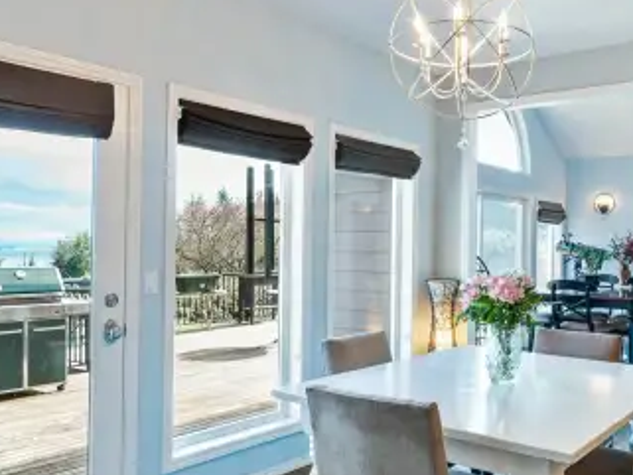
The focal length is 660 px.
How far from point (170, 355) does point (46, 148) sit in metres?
1.11

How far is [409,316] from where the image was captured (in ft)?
15.8

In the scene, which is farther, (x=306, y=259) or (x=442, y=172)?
(x=442, y=172)

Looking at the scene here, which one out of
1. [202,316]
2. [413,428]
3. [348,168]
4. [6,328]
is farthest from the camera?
[348,168]

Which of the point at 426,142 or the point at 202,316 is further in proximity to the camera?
the point at 426,142

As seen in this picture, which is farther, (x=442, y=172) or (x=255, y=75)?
(x=442, y=172)

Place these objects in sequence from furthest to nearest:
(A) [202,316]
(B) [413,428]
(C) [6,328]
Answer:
(A) [202,316]
(C) [6,328]
(B) [413,428]

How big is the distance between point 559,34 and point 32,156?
3.00m

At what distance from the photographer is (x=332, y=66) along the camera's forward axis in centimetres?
419

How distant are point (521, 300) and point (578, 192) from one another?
281 inches

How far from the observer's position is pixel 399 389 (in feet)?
8.23

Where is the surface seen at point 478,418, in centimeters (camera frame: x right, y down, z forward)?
(53, 59, 210)

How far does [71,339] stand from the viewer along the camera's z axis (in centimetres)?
311

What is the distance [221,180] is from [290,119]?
1.82 feet

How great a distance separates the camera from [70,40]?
3013 millimetres

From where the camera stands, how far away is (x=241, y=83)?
3.67 meters

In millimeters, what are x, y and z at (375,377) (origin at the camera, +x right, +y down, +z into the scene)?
(251, 576, 2725)

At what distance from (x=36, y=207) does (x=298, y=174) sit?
150 cm

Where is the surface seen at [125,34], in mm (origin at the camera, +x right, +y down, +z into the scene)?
(-847, -923, 3198)

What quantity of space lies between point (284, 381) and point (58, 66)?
2.07 meters

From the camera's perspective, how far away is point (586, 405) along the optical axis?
7.32ft

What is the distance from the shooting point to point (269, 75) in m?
3.81

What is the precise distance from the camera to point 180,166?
3491mm
